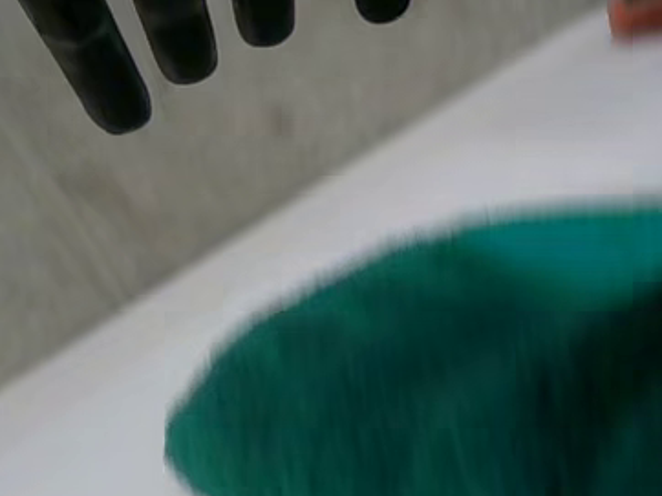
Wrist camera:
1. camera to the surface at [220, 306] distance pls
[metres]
0.499 m
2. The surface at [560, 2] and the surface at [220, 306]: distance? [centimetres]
60.3 cm
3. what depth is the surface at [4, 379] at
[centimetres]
61.1 cm
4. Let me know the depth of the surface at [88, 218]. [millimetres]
636 mm
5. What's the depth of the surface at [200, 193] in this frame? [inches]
26.7 in
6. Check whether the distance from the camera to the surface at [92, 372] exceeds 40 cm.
yes
